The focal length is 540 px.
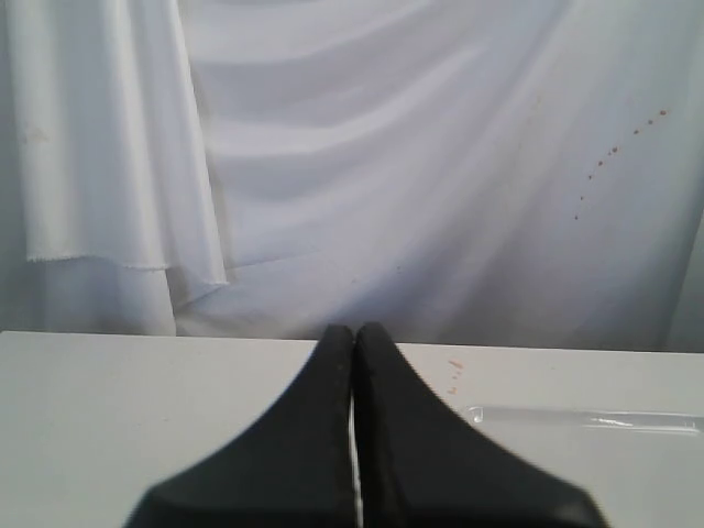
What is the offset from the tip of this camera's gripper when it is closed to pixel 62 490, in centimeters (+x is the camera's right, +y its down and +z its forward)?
(-24.5, 18.0, 34.4)

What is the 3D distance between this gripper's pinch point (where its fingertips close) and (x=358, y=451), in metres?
0.01

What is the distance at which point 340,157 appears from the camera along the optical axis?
2.871 ft

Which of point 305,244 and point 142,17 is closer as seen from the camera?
point 142,17

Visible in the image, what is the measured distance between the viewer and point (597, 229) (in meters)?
0.90

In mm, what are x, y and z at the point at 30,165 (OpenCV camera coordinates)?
(-471, -109, 806)

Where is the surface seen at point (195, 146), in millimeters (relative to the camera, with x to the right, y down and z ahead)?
(-238, -143, 837)

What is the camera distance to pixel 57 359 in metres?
0.70

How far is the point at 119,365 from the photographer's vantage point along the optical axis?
687 mm

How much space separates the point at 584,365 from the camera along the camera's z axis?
27.29 inches

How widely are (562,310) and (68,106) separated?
2.802 ft

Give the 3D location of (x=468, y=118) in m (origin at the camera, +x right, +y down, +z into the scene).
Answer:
(0.185, -0.190, 0.851)

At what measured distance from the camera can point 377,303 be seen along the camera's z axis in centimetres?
93.0

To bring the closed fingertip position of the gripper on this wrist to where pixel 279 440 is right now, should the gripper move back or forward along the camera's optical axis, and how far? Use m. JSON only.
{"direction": "back", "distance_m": 0.049}

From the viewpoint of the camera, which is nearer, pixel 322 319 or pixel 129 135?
pixel 129 135

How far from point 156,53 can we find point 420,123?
408 millimetres

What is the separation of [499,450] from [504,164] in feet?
2.78

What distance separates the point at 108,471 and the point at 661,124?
87.7cm

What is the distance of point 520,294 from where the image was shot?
934 mm

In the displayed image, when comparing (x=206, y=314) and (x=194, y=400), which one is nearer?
(x=194, y=400)

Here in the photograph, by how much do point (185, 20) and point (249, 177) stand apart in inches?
9.79

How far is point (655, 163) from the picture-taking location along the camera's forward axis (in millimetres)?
868

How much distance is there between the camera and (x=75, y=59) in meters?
0.79

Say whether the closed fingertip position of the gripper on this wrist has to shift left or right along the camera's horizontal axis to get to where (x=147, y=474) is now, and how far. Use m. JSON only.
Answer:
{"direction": "left", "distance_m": 0.180}

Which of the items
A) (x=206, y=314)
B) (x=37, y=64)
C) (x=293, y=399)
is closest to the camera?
(x=293, y=399)

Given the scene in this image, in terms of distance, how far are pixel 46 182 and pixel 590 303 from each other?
2.936ft

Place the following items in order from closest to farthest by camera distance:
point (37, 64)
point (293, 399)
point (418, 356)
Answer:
1. point (293, 399)
2. point (418, 356)
3. point (37, 64)
